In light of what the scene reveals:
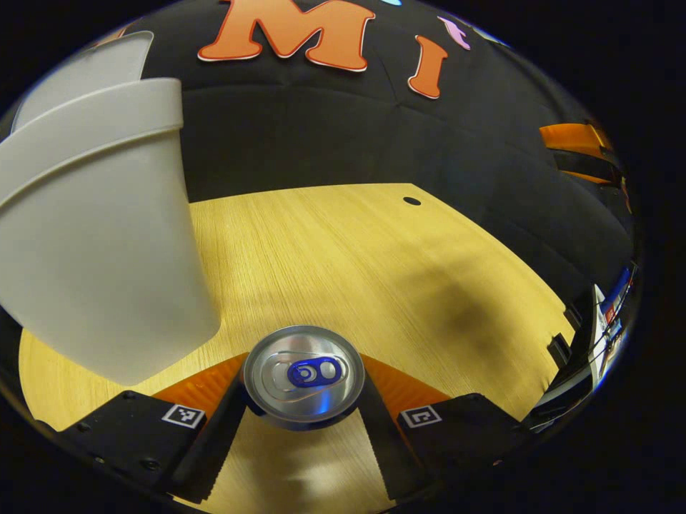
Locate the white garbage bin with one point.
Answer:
(84, 235)

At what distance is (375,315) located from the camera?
318 millimetres

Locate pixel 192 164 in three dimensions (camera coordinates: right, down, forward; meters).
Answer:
(-0.325, -0.245, 0.394)

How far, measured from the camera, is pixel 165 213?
0.123 m

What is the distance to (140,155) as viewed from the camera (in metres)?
0.084

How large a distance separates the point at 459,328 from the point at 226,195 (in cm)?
61.2

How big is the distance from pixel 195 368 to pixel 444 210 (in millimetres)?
762

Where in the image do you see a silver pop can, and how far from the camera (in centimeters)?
[304,376], 10.0 centimeters

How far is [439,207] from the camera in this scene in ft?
2.246

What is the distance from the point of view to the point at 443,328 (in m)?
0.318

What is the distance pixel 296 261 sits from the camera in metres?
0.381

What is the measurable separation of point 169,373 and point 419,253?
0.486 metres

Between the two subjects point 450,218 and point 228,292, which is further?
point 450,218

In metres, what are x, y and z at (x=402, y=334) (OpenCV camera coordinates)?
(0.088, 0.121, 0.299)

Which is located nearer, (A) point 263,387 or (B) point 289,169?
(A) point 263,387

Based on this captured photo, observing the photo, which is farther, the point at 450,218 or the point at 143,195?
the point at 450,218

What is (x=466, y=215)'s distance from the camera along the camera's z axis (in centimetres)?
98.1

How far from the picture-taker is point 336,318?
30.4cm

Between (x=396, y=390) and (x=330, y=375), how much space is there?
0.117 feet
